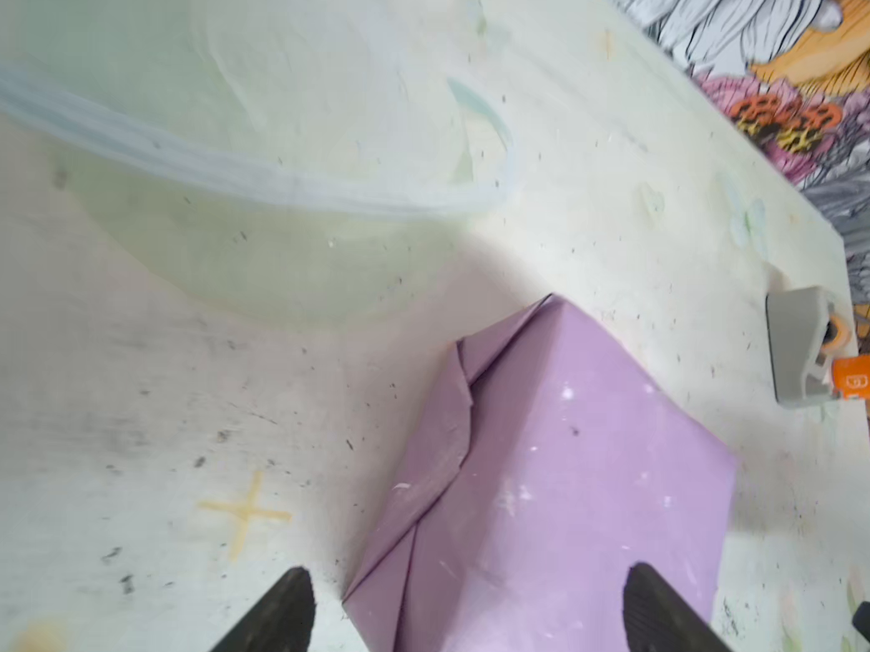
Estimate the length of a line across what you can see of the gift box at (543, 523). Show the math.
True size ≈ 16.0 cm
Opposite edges: (399, 464), (714, 593)
Size in the image = sqrt((714 - 399)^2 + (593 - 464)^2) = 340 px
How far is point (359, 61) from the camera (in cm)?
23.0
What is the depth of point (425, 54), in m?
0.257
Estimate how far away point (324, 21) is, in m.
0.221
